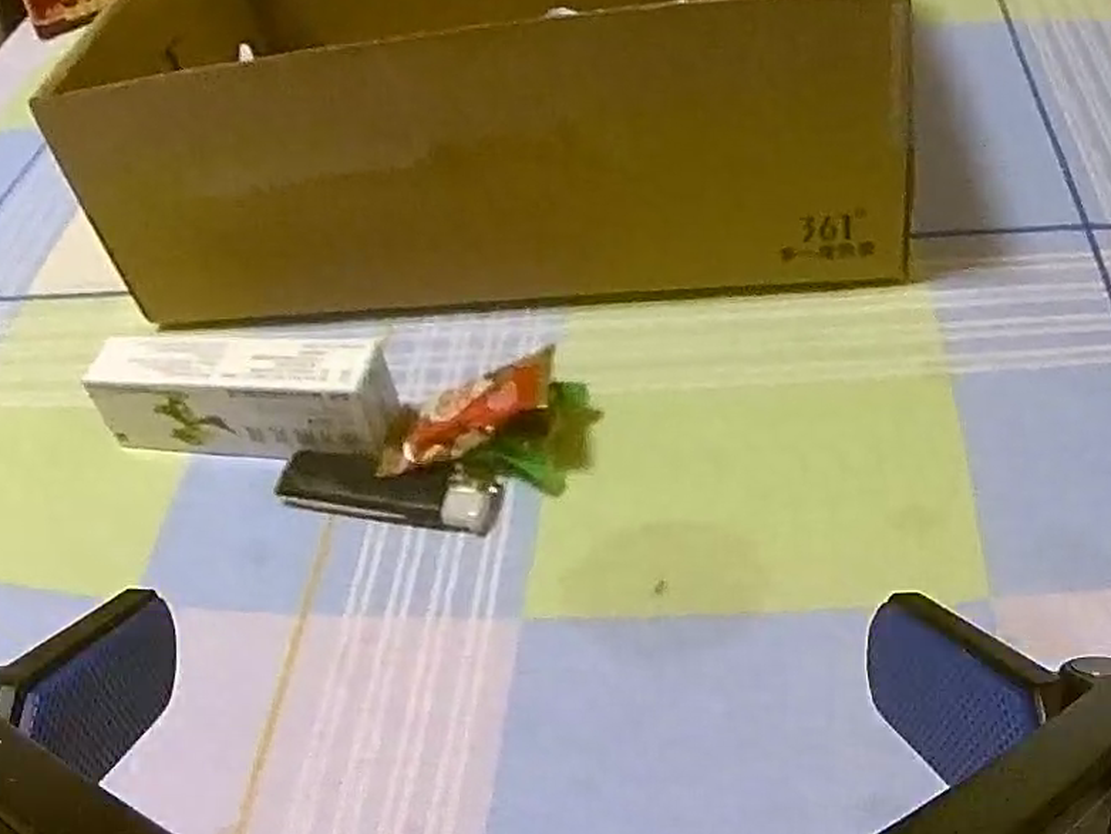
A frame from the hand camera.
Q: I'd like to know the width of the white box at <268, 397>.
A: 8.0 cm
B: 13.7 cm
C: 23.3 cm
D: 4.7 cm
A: D
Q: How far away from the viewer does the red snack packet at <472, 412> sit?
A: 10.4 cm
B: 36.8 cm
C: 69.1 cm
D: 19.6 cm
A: B
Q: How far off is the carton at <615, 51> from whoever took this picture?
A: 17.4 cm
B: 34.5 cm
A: B
